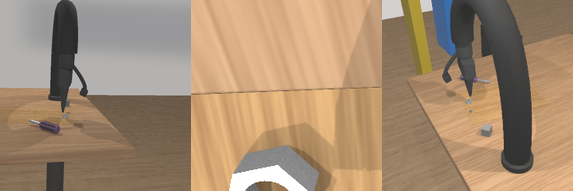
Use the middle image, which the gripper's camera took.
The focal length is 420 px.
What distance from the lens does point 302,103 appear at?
0.104 m

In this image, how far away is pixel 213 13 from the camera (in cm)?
10.1

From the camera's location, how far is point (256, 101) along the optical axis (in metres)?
0.107

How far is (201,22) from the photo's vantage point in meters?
0.103
